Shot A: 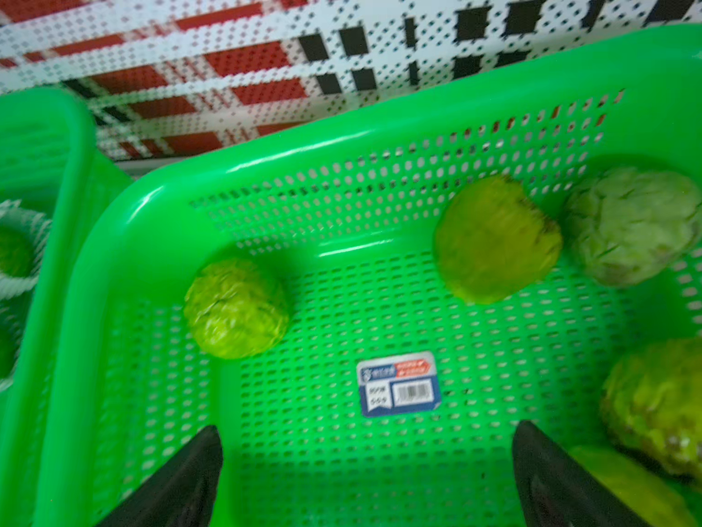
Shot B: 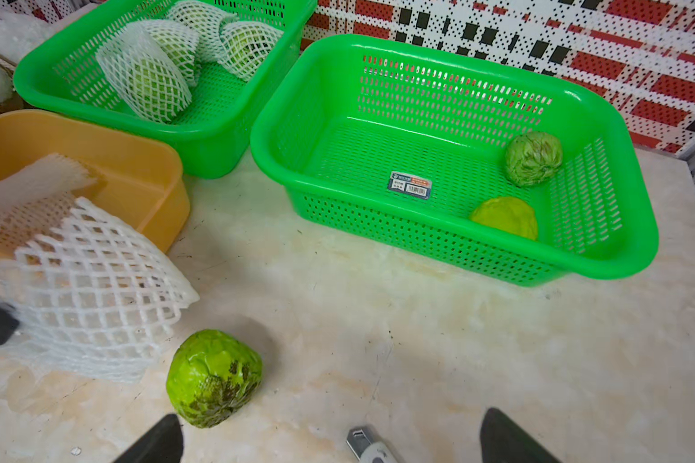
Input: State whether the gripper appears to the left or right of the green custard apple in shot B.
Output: right
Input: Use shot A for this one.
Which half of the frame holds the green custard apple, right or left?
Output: right
